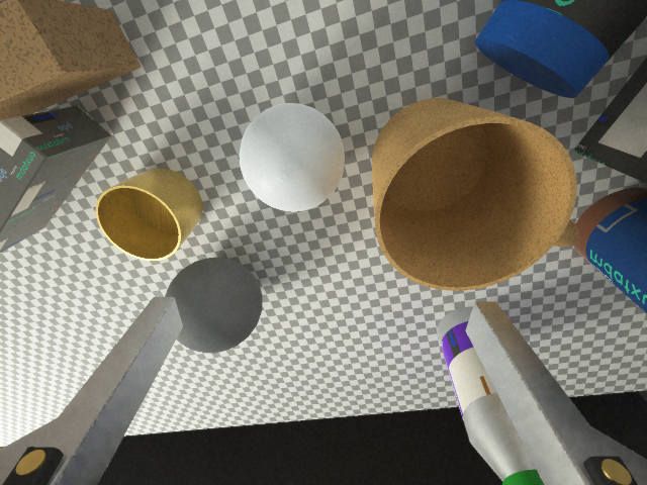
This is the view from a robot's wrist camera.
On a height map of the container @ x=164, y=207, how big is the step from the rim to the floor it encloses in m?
0.030
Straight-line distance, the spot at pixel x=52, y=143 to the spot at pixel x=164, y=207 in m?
0.068
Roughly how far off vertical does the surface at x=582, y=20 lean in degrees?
82
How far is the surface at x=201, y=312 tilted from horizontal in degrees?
35
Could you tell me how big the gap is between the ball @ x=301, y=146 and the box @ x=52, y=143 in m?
0.093
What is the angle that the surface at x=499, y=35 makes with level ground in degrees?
61
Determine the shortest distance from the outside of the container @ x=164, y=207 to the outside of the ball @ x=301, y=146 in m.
0.049
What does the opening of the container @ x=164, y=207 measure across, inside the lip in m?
0.049
